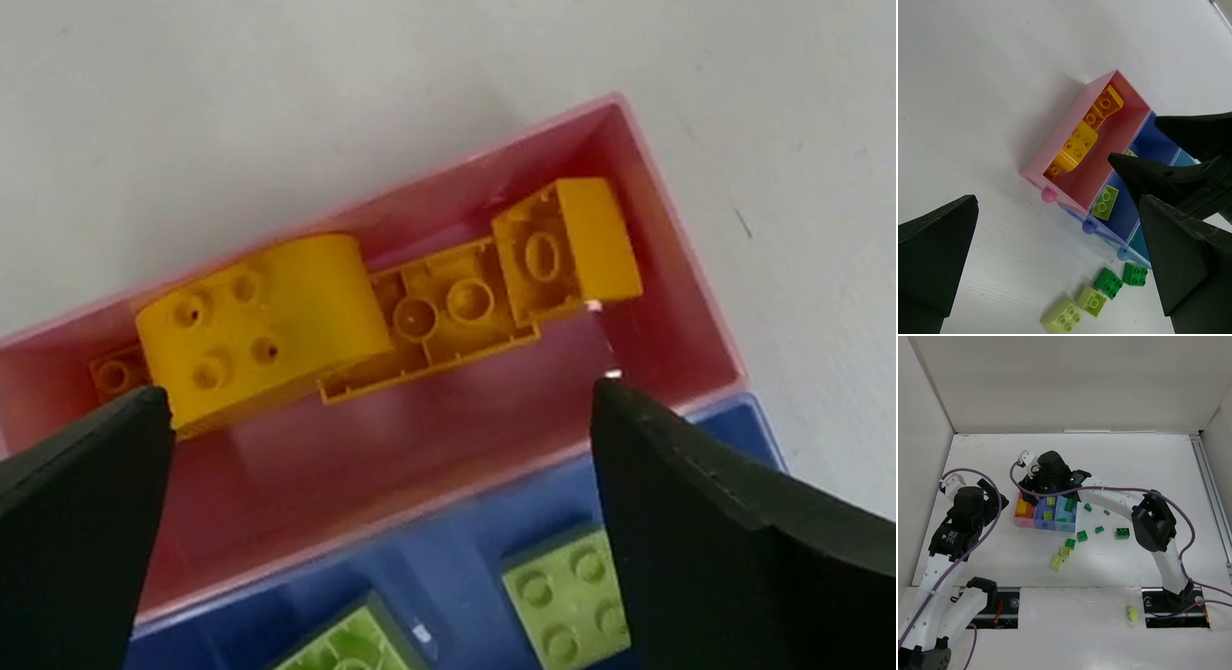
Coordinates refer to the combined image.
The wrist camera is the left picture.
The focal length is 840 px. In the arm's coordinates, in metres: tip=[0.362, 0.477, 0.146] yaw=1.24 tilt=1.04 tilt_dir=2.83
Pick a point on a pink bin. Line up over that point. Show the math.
Pink bin: pixel (693, 284)
Where the gripper would land: (406, 415)
Error right in the image ≈ 0.068 m
Error up in the image ≈ 0.027 m
Image right, in the arm's axes = (cos(yaw), sin(yaw)) = (cos(1.24), sin(1.24)) = (0.325, 0.946)
Image up, in the arm's axes = (-sin(yaw), cos(yaw)) = (-0.946, 0.325)
Move = error right × image right + error up × image up = 0.068 × (0.325, 0.946) + 0.027 × (-0.946, 0.325) = (-0.003, 0.073) m
New position = tip + move = (0.362, 0.477) + (-0.003, 0.073) = (0.359, 0.550) m
Distance to move = √((-0.003)² + 0.073²) = 0.073 m
Lined up before the move (within 0.02 m)? 0.073 ≥ 0.02, so no
